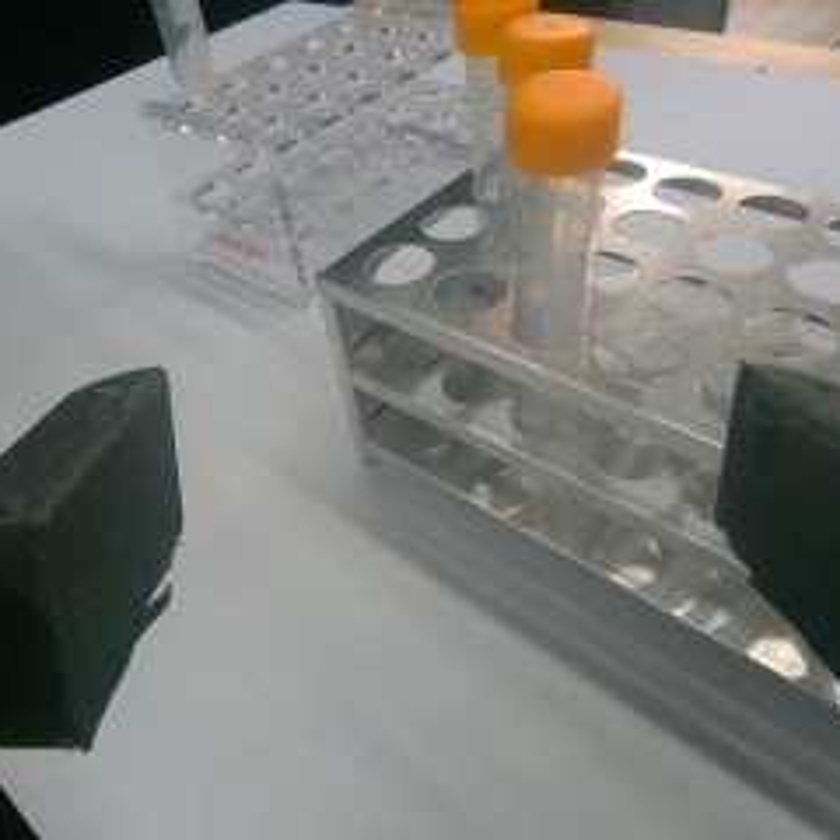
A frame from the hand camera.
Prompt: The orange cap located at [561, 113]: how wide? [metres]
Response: Approximately 0.019 metres.

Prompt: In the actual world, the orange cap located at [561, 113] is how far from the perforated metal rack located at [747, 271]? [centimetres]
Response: Around 7.7 centimetres, point to point.

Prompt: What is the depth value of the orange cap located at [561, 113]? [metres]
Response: Approximately 0.131 metres.

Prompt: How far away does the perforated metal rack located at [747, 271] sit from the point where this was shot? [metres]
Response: About 0.181 metres from the camera.

